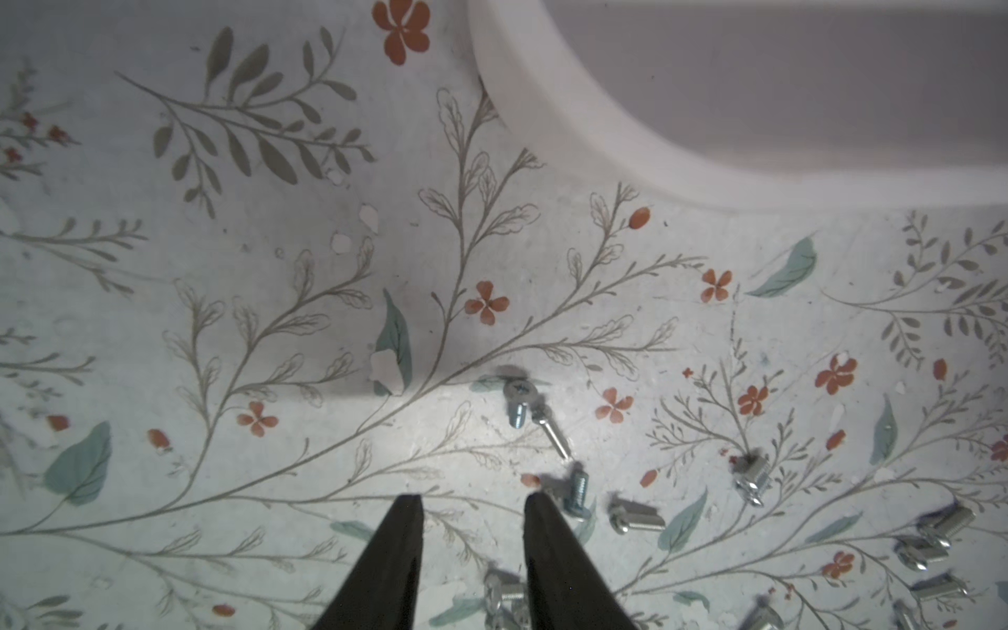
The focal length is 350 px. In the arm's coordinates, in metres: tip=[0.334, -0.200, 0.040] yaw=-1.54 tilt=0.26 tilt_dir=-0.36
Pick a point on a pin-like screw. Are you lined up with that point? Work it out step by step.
Pin-like screw: at (754, 478)
Going straight down, the gripper lands at: (472, 435)
Gap right in the picture ≈ 0.116 m
Gap up in the picture ≈ -0.026 m
Picture right, in the arm's axes = (cos(yaw), sin(yaw)) = (cos(-1.54), sin(-1.54)) = (0.031, -1.000)
Picture up, in the arm's axes = (-sin(yaw), cos(yaw)) = (1.000, 0.031)
Move = gap right × picture right + gap up × picture up = 0.116 × (0.031, -1.000) + (-0.026) × (1.000, 0.031) = (-0.022, -0.117) m
Target = tip + move = (0.334, -0.200) + (-0.022, -0.117) = (0.312, -0.317) m
Length of the move = √((-0.022)² + (-0.117)²) = 0.119 m
Lined up (within 0.02 m)? 0.119 ≥ 0.02, so no
